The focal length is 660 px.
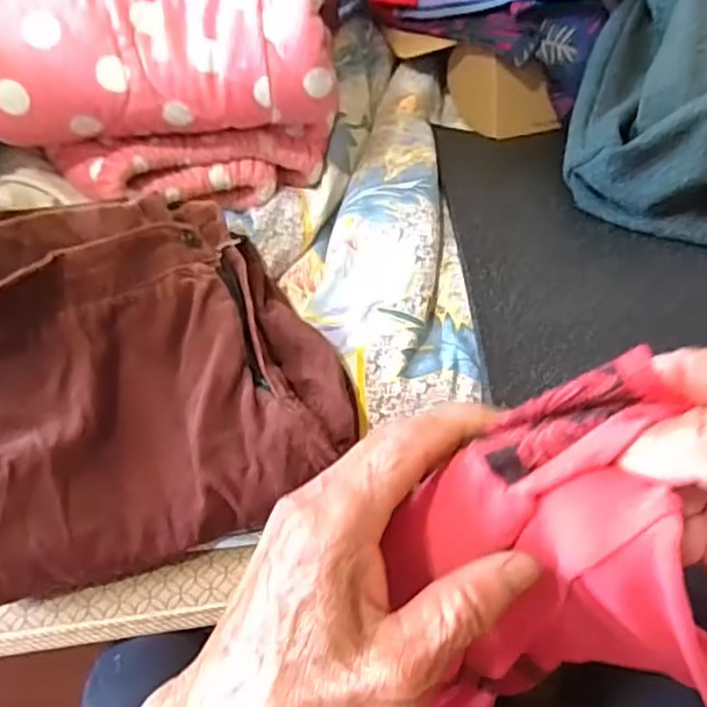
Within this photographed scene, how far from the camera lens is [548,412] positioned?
194 mm

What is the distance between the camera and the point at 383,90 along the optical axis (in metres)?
0.666

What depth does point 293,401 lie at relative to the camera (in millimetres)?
445

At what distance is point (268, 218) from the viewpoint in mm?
544

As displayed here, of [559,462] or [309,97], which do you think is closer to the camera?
[559,462]

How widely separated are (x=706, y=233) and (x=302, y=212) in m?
0.319

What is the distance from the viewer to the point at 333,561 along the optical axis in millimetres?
179

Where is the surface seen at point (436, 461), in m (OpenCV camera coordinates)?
(0.026, 0.034, 0.200)

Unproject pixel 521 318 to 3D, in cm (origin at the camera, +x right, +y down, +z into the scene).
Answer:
(12.9, -2.4, 50.2)

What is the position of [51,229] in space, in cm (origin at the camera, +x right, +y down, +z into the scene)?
(-18.7, -7.2, 44.6)

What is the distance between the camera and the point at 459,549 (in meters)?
0.208

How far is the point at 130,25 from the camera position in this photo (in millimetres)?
479

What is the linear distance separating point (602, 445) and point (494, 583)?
5.3cm

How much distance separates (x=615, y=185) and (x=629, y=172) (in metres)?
0.013

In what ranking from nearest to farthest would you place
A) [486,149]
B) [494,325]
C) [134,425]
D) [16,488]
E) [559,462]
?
[559,462], [16,488], [134,425], [494,325], [486,149]

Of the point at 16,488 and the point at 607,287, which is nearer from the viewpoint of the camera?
the point at 16,488

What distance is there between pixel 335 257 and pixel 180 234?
0.117 meters

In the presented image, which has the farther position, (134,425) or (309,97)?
(309,97)

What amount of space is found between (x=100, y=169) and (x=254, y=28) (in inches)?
5.69

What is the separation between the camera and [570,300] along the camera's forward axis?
20.25 inches

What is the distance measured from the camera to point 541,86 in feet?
2.114

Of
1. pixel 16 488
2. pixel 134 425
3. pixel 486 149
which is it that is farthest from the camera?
pixel 486 149

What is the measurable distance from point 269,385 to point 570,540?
288mm
